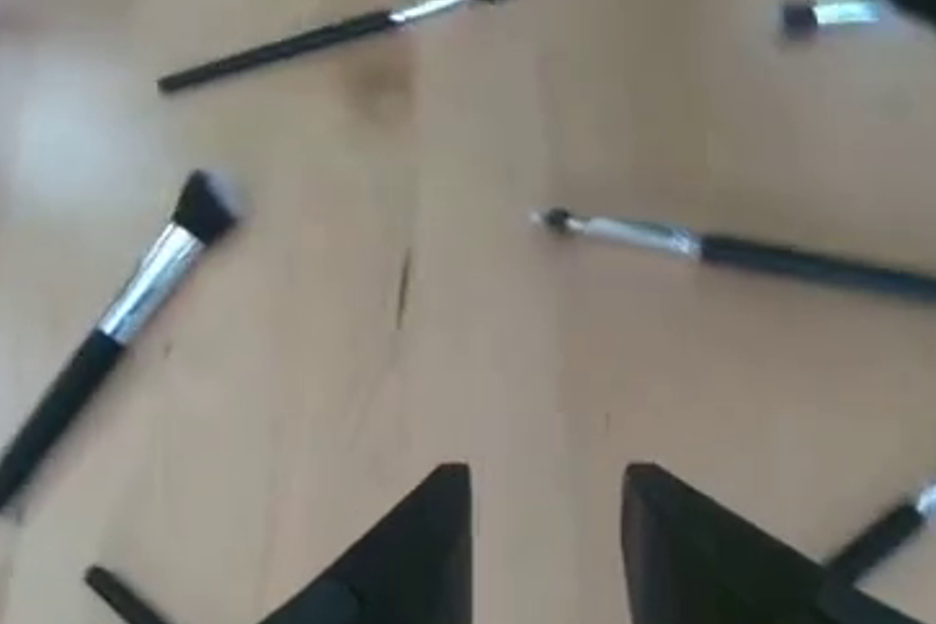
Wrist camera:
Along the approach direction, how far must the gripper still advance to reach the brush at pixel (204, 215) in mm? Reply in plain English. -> 222 mm along the approach axis.
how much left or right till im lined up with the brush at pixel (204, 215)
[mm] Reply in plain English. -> 110 mm to the left.
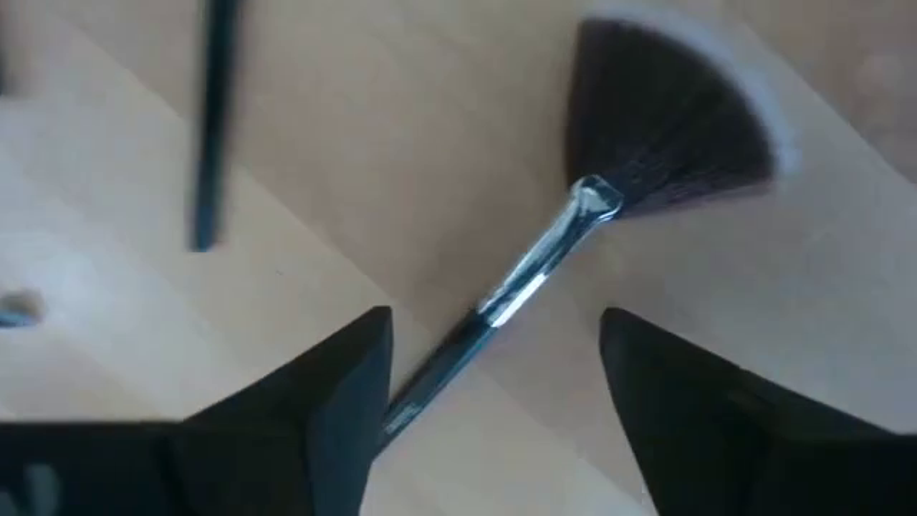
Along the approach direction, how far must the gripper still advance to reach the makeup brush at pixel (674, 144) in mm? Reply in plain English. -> 6 mm along the approach axis.
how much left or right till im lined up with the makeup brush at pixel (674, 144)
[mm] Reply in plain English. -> 36 mm to the right.
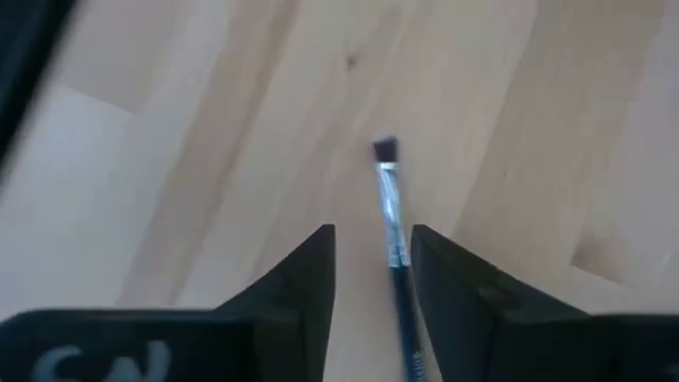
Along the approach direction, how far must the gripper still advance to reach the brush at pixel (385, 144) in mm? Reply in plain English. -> 55 mm along the approach axis.
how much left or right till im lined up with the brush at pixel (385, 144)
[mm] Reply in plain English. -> 10 mm to the right.
